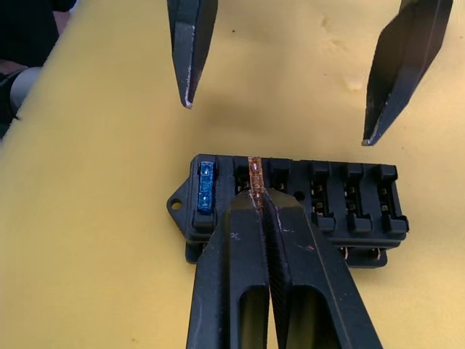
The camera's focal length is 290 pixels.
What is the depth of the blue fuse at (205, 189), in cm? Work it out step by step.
Actual span ~ 2.2 cm
Edge pixels: (204, 213), (207, 161)
Apparent span = sqrt((207 - 204)**2 + (213 - 161)**2) = 52 px
Depth = focal length * actual span / apparent span = 290 * 2.2 / 52 = 12.3 cm
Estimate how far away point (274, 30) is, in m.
0.192
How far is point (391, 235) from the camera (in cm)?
12.1
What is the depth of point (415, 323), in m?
0.127
